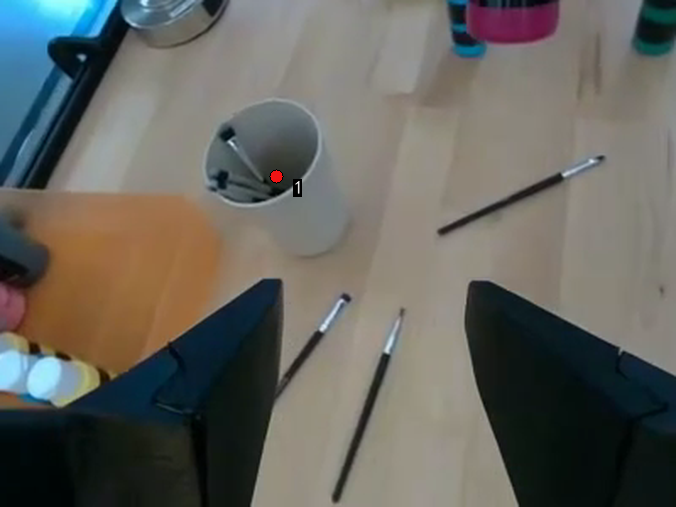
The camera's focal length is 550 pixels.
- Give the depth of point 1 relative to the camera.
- The camera is 42.7 centimetres from point 1.
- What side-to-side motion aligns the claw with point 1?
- Should be 4.8 centimetres left.
